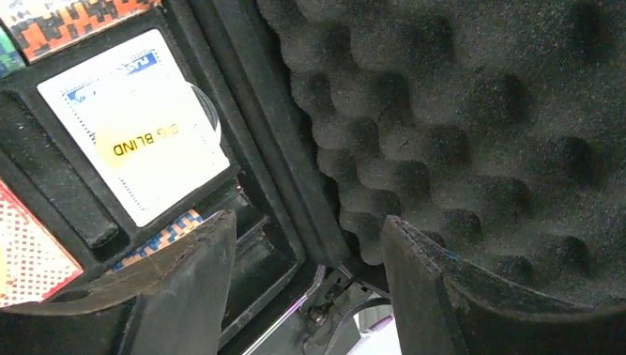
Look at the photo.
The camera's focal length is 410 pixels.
- Using depth, how far is the spot at pixel (312, 226) from the spot at pixel (296, 344)? Round it. Answer in a sentence.
- My estimate is 16 centimeters.
- Give me the direct distance from the spot at pixel (600, 179) to the spot at pixel (48, 272). Round it. Answer in a sentence.
- They're about 25 centimeters apart.
- Would the spot at pixel (312, 226) be more than 20 centimeters from the camera in this shot?
- yep
